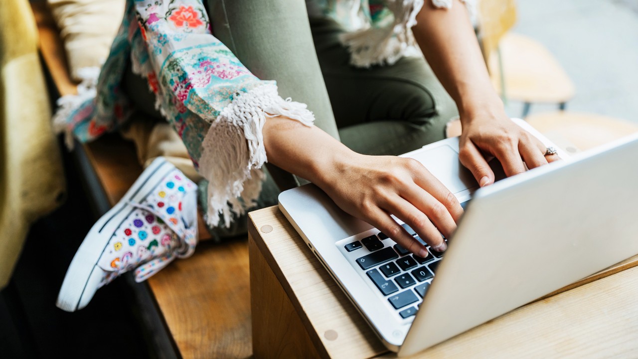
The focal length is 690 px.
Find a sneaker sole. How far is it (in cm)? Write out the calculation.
Pixel: (104, 236)
Edges: (58, 307), (160, 158)
Size in the image = √((160 − 58)² + (307 − 158)²) = 181 px
Actual size ≈ 25.5 cm
Depth = focal length × actual size ÷ size in the image = 690 × 25.5 ÷ 181 = 97.2 cm
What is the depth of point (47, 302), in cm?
125.0
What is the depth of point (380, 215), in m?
0.673
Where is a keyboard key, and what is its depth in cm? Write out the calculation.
Pixel: (377, 258)
Edges: (359, 265), (396, 252)
Size in the image = √((396 − 359)² + (265 − 252)²) = 39 px
Actual size ≈ 3.7 cm
Depth = focal length × actual size ÷ size in the image = 690 × 3.7 ÷ 39 = 65.5 cm
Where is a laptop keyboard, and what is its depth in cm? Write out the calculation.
Pixel: (396, 269)
Edges: (350, 241), (425, 293)
Size in the image = √((425 − 350)² + (293 − 241)²) = 91 px
Actual size ≈ 8.4 cm
Depth = focal length × actual size ÷ size in the image = 690 × 8.4 ÷ 91 = 63.7 cm
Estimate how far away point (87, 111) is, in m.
1.278
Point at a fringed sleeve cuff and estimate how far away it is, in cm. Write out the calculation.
Pixel: (241, 150)
Edges: (208, 223), (271, 84)
Size in the image = √((271 − 208)² + (223 − 84)²) = 153 px
Actual size ≈ 17.5 cm
Depth = focal length × actual size ÷ size in the image = 690 × 17.5 ÷ 153 = 78.9 cm
